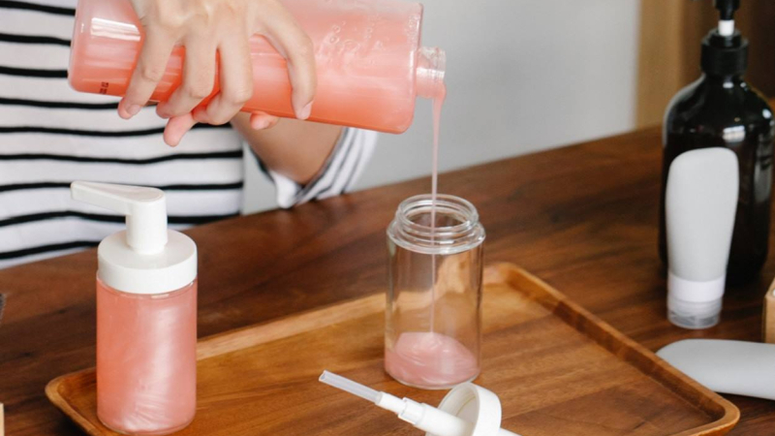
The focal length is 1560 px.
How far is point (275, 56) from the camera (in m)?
1.00
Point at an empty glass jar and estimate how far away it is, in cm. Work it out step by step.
Location: (435, 292)
Edges: (431, 387), (439, 195)
Span in the image = √((439 − 431)² + (387 − 195)²) = 192 px
Actual span ≈ 13.2 cm
Depth = focal length × actual span / span in the image = 1560 × 13.2 / 192 = 107.2 cm
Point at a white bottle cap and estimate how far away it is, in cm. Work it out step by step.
Location: (139, 240)
Edges: (93, 182), (175, 290)
Span in the image = √((175 − 93)² + (290 − 182)²) = 136 px
Actual span ≈ 8.3 cm
Depth = focal length × actual span / span in the image = 1560 × 8.3 / 136 = 95.2 cm
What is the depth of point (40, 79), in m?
1.38
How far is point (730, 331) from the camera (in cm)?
112.7
